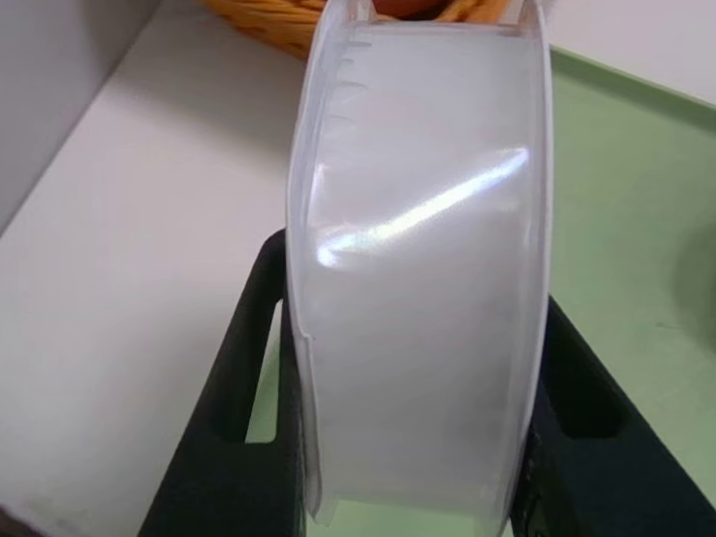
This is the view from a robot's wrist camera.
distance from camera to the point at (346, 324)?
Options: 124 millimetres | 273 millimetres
124 millimetres
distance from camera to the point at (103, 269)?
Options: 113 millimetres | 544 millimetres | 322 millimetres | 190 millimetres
322 millimetres
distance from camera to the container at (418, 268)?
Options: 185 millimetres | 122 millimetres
122 millimetres
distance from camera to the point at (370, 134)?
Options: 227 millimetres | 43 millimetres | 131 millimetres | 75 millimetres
131 millimetres
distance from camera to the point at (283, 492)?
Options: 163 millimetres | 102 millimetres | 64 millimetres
102 millimetres
